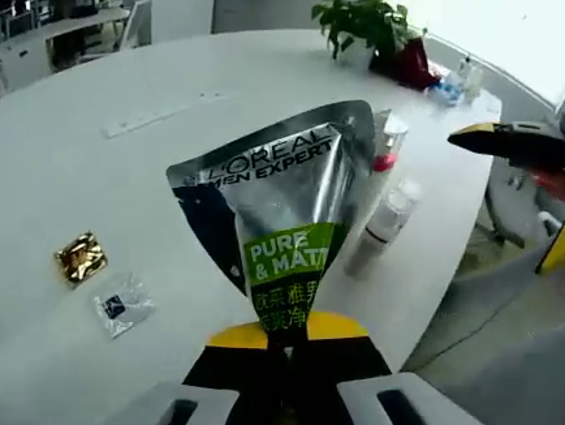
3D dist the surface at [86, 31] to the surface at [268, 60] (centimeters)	294
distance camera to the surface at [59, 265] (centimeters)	26
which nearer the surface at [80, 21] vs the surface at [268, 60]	surface at [268, 60]
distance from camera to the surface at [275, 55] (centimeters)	86
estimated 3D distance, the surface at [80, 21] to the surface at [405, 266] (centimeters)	291
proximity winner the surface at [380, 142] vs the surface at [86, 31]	surface at [380, 142]
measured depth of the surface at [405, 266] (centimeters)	34
